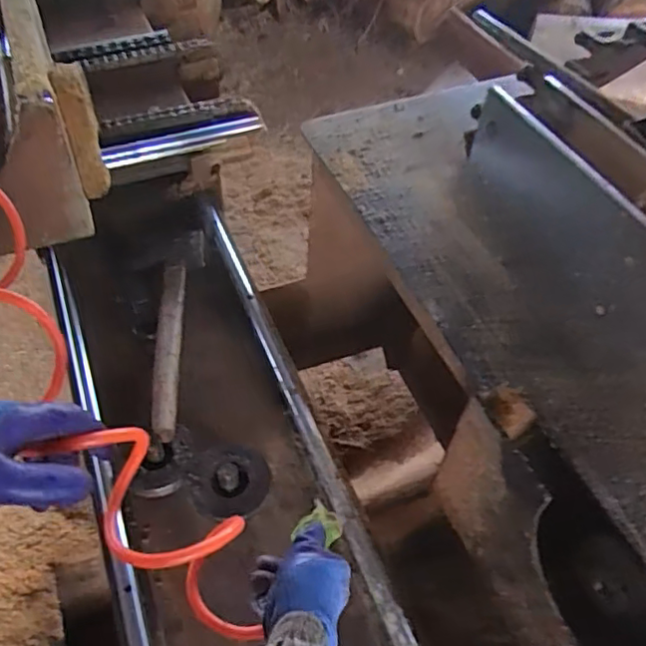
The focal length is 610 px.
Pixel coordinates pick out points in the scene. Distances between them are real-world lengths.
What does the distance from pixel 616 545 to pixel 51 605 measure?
1.23 meters

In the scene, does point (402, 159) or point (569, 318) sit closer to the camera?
point (569, 318)

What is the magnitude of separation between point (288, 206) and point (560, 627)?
1.70 m

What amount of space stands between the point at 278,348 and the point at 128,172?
45.0 cm

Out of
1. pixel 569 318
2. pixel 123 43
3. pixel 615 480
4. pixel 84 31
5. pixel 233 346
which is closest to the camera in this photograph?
pixel 615 480

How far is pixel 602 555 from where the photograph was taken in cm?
66.7

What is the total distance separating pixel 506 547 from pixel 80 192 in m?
0.73

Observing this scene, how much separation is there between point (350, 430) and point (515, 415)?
2.696 feet

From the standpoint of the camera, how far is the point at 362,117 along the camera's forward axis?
43.93 inches

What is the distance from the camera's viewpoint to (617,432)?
2.288ft

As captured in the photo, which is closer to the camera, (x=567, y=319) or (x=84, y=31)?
(x=567, y=319)

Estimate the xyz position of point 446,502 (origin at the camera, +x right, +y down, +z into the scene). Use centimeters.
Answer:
(17.6, 26.2, 88.7)

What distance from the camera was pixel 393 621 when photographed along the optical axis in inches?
26.41

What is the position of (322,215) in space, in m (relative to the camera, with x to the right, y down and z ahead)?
(-0.004, -0.183, 1.089)

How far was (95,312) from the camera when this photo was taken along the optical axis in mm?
1005

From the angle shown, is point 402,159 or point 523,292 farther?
point 402,159

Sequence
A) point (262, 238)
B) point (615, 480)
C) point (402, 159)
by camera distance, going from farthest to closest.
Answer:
point (262, 238) → point (402, 159) → point (615, 480)

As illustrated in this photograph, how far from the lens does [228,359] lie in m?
0.94

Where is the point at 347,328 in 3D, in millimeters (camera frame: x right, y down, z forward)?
(51, 15, 1386)

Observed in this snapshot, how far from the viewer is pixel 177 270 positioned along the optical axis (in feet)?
3.33

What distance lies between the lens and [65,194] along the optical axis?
0.80 m

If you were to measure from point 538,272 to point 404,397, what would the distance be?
3.042 ft

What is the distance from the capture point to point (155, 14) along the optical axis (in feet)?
5.13
